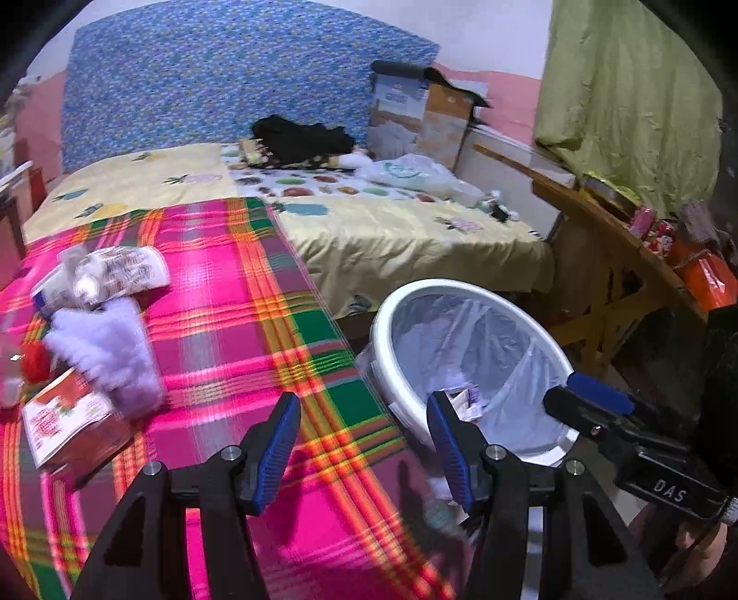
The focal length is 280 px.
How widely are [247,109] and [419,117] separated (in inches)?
30.14

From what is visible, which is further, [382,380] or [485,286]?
[485,286]

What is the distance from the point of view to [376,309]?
2.286ft

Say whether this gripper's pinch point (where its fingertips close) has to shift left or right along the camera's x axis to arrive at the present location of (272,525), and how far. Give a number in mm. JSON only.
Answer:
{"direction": "left", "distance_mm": 49}

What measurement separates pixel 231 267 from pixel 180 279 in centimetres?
5.6

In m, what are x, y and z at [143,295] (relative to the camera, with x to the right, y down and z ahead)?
(-0.210, -0.027, 0.206)

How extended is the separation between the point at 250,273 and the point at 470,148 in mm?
1343

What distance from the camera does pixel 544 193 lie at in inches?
21.01

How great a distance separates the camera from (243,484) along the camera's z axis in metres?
0.06

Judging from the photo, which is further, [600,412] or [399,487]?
[399,487]

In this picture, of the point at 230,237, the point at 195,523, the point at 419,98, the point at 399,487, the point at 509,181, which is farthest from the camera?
the point at 509,181

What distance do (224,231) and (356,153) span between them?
0.93 metres

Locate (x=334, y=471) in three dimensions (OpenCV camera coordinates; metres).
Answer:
(-0.019, 0.086, 0.150)

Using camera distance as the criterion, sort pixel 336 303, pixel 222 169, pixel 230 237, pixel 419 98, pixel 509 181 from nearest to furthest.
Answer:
pixel 230 237 → pixel 336 303 → pixel 222 169 → pixel 419 98 → pixel 509 181

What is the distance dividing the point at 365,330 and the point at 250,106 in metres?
1.15

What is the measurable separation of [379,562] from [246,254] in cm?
30.6

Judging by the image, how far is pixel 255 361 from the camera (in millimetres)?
195

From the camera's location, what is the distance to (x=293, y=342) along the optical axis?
0.22 metres

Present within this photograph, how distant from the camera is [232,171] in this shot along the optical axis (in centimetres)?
77.5

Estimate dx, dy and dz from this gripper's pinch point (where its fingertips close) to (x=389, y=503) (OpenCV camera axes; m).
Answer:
(0.014, 0.070, 0.011)

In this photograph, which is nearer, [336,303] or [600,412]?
[600,412]

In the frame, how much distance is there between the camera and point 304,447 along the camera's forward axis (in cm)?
15.7

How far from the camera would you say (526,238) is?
2.891ft

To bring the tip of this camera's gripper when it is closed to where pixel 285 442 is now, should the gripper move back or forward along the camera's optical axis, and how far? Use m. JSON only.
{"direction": "back", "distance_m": 0.039}

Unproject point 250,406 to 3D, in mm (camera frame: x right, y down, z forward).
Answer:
(-75, 53, 168)

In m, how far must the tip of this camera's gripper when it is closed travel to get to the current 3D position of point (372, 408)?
0.07

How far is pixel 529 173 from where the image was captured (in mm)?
382
